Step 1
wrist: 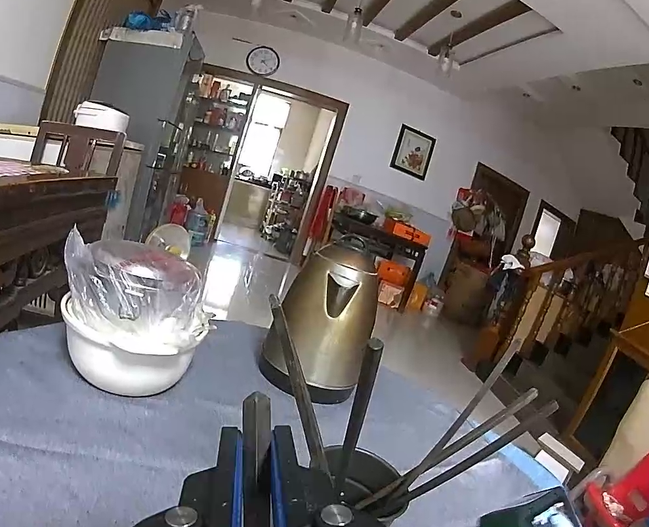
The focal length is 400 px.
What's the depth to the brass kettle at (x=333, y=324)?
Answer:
53.2 cm
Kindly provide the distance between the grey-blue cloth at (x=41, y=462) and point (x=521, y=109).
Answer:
548.4 cm
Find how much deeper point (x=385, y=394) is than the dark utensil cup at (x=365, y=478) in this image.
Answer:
37.5 cm
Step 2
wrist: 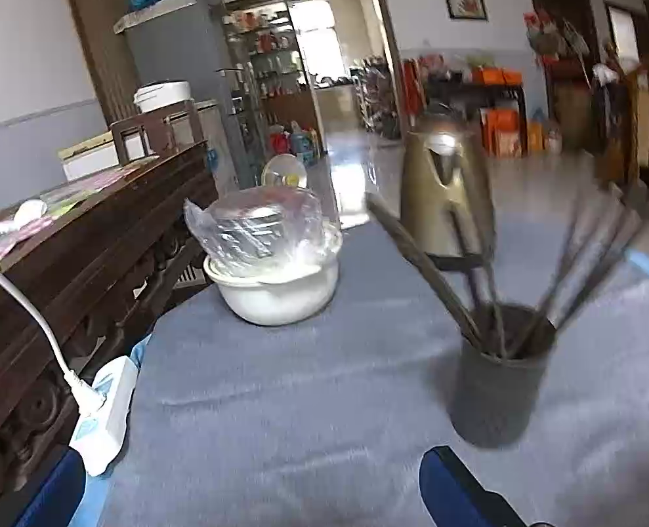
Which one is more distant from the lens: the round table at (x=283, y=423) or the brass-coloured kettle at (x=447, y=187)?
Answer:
the brass-coloured kettle
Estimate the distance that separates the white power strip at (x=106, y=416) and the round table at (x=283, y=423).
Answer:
17.1 cm
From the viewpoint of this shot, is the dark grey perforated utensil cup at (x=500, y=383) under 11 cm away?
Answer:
no
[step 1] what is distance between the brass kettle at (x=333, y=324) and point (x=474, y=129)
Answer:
495.6 cm
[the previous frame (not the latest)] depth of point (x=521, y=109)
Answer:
443.4 cm
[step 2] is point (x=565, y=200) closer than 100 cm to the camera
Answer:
no
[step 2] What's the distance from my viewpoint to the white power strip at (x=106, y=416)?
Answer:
31.8 cm
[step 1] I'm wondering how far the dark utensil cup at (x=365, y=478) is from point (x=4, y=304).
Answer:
53.2 cm
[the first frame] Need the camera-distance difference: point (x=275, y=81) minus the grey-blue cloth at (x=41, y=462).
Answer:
400.5 cm
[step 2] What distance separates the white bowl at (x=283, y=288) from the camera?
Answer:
46.0 cm
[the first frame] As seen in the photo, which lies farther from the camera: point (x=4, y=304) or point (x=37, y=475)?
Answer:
point (x=4, y=304)
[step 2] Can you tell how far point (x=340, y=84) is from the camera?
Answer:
458.5 cm
